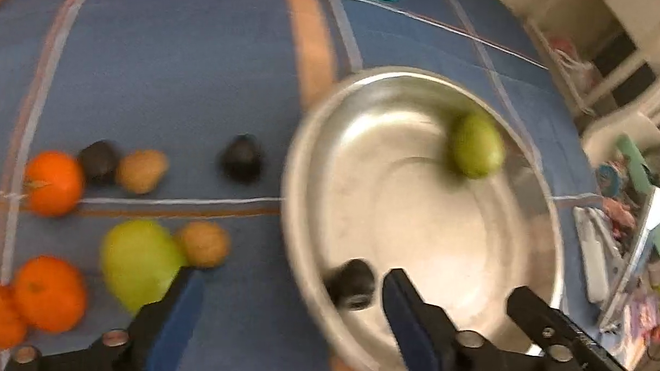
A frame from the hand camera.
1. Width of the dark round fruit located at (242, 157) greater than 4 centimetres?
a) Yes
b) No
b
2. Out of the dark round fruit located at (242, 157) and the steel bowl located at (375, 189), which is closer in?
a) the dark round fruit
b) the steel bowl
a
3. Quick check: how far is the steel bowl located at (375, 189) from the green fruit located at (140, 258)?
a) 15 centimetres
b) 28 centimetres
a
